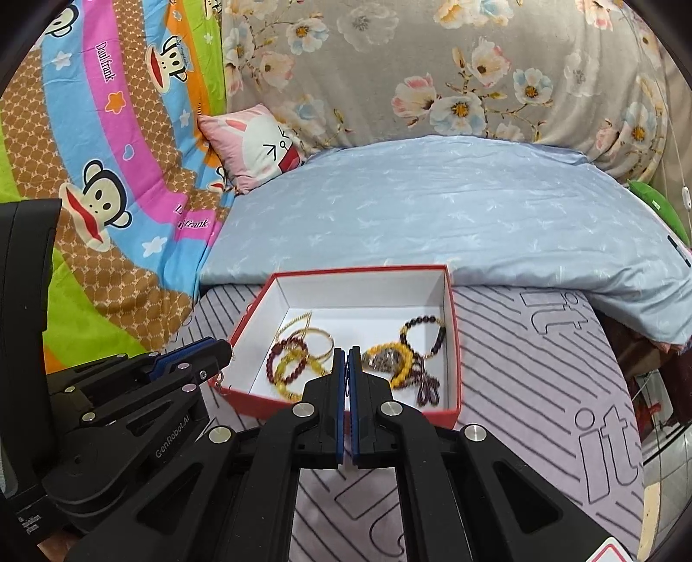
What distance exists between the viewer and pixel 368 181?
672 mm

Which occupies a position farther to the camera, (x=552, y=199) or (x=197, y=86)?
(x=197, y=86)

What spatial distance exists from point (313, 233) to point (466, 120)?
0.817 meters

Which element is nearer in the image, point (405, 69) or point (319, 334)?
point (319, 334)

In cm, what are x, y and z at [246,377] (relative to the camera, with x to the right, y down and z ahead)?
(-11.7, 10.1, 28.6)

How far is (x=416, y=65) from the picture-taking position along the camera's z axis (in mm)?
677

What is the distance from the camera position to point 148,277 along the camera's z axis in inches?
16.68

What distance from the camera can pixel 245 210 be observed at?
687mm

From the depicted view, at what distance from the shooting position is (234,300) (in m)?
0.437

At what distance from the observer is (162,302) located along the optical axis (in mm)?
454

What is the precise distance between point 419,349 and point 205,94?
1.049 metres

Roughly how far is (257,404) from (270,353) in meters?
0.104

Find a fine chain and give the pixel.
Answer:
(347,373)

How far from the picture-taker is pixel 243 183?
2.720 ft

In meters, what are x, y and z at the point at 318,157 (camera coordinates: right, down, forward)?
(-0.120, -0.549, 1.006)

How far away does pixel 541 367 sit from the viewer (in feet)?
0.750

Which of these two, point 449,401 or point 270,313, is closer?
point 449,401

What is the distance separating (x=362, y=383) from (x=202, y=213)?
676 mm
